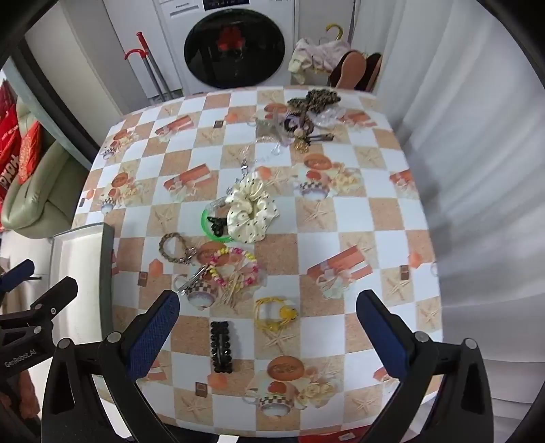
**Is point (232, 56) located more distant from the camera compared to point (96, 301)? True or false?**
true

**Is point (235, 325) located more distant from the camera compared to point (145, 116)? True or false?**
false

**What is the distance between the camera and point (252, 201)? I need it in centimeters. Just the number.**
31.0

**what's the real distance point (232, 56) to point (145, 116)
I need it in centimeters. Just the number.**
62.5

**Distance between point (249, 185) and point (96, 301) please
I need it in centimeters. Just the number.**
35.8

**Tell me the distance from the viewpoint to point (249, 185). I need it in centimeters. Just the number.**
29.3

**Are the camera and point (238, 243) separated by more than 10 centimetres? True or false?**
true

